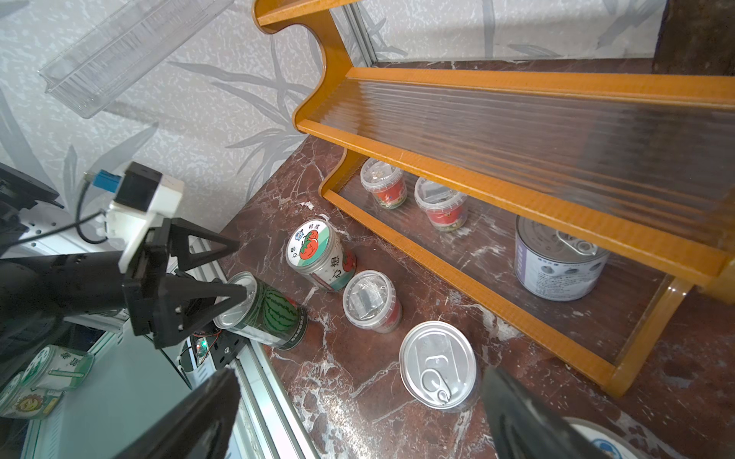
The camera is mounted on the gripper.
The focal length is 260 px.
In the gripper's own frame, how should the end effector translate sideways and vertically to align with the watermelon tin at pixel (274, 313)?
left 0.122 m, then down 0.172 m
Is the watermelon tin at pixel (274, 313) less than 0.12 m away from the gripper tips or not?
nope
